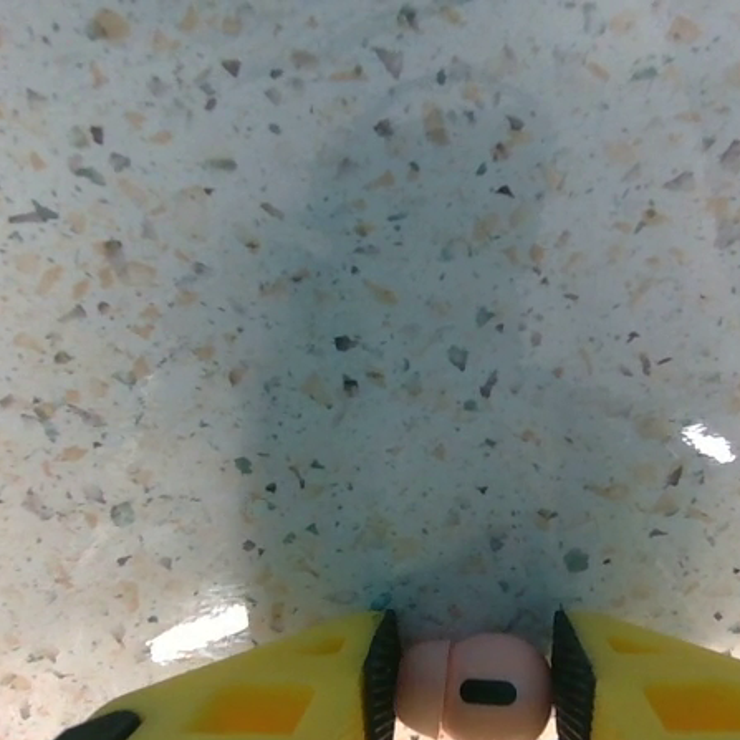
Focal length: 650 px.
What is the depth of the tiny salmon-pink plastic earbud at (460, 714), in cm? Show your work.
Physical size ~ 2.0 cm
Opposite edges: (398, 714), (548, 714)
Size in the image = 548 - 398 = 150 px
Distance from the camera = focal length * physical size / size in the image = 650 * 2.0 / 150 = 8.7 cm
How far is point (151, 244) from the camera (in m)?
0.07
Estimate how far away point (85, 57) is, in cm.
6.9
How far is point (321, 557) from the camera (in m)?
0.09
